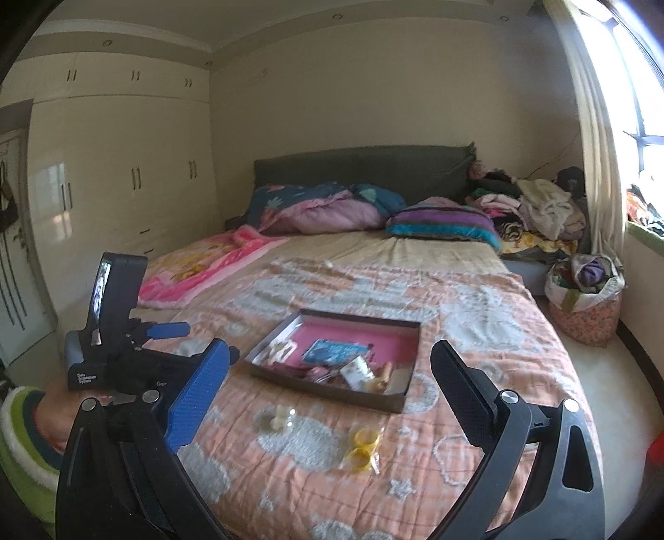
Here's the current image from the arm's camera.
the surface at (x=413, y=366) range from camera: 0.400 meters
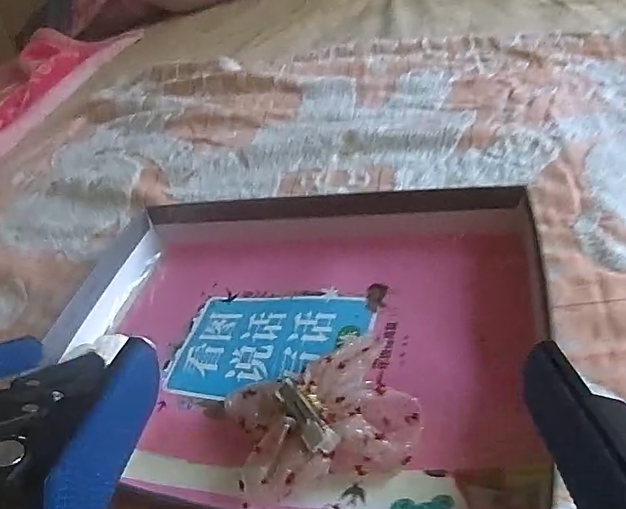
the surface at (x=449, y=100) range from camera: 0.514 meters
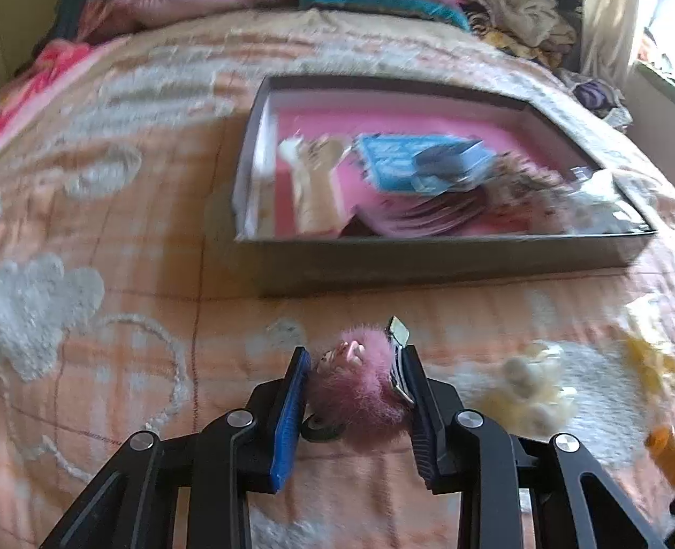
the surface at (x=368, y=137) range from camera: 0.259 meters
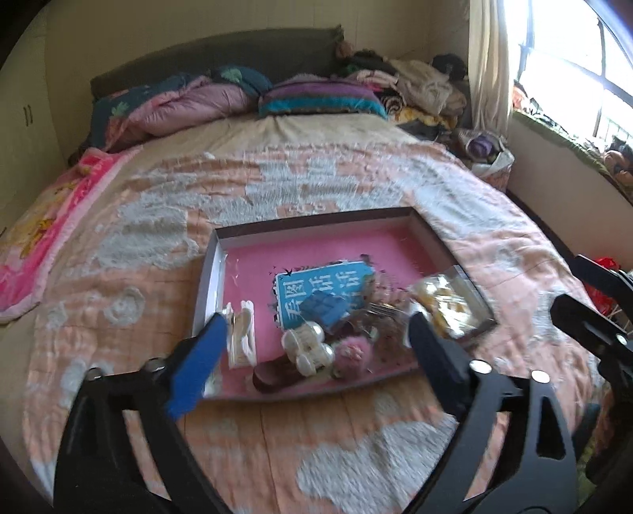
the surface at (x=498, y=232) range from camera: 0.365 meters
